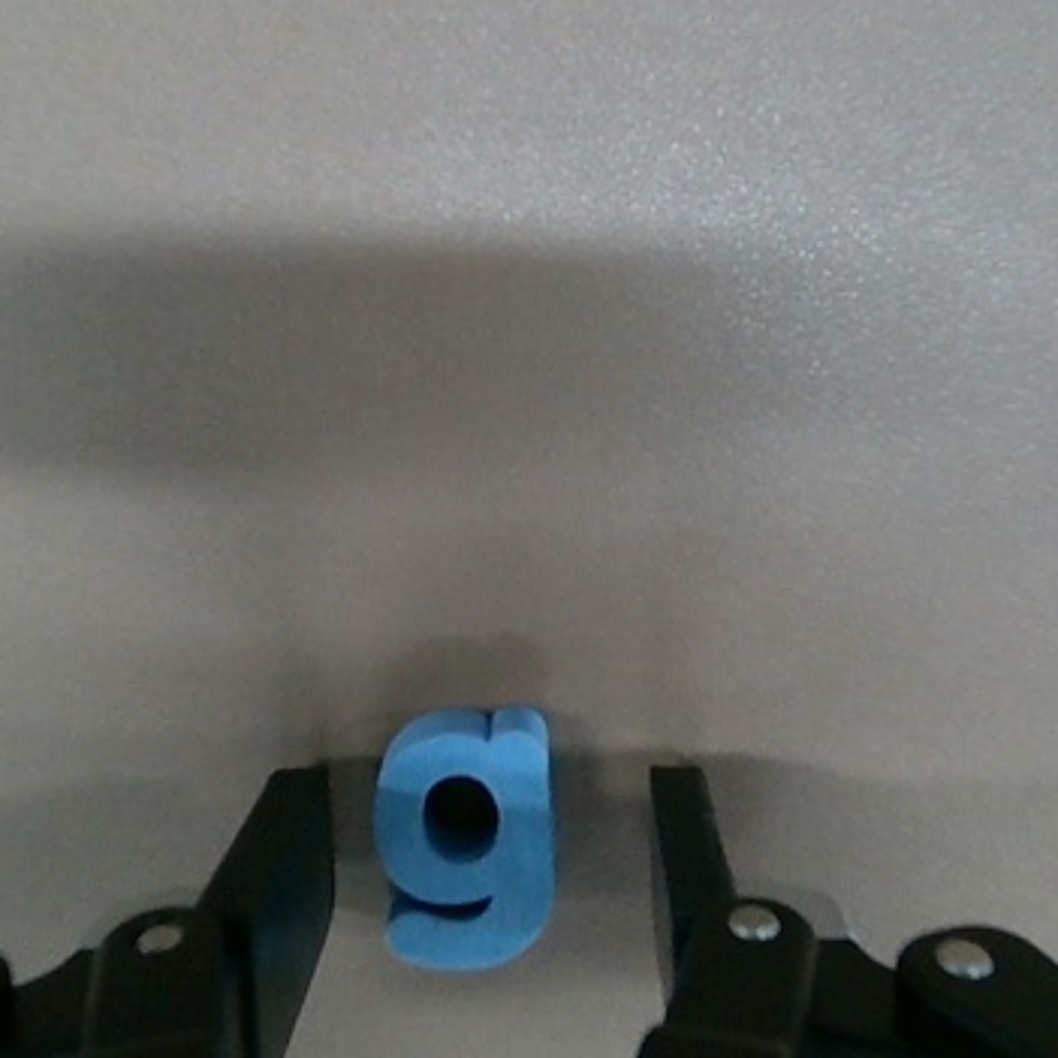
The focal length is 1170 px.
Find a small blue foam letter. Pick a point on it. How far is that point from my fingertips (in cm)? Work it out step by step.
Where the fingertips would meet: pixel (487, 836), depth: about 16.4 cm
Small blue foam letter: pixel (468, 836), depth: about 15.7 cm
Ahead = object depth - fingertip depth = 15.7 - 16.4 = -0.7 cm
Right of the fingertips: about -0.2 cm
Down from the fingertips: about -0.3 cm
Straight-line distance = sqrt(ahead^2 + right^2 + down^2) = sqrt((-0.7)^2 + (-0.2)^2 + (-0.3)^2) = 0.8 cm
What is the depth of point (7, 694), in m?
0.154
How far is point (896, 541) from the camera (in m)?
0.154
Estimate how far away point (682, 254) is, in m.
0.150
